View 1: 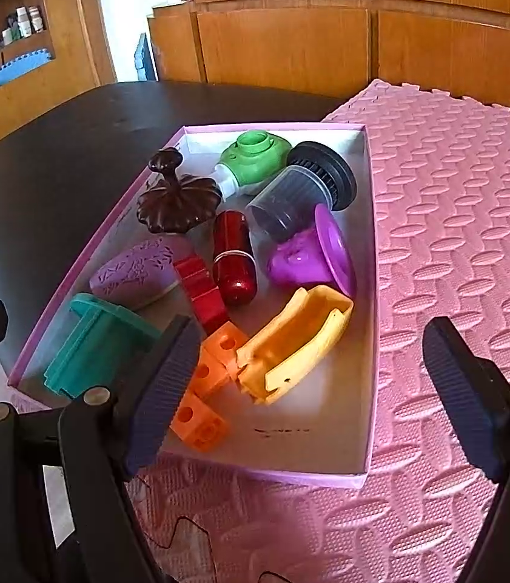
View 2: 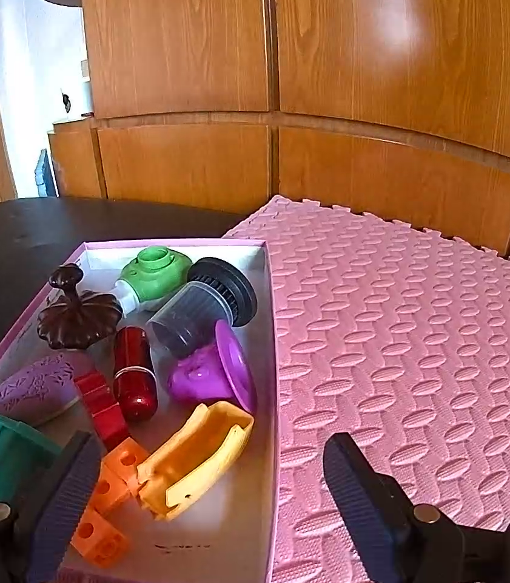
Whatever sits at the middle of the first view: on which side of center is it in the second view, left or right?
left
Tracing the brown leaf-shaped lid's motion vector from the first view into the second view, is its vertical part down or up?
down
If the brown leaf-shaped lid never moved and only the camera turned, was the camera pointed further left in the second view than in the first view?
no
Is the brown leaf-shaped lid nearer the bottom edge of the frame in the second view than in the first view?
yes
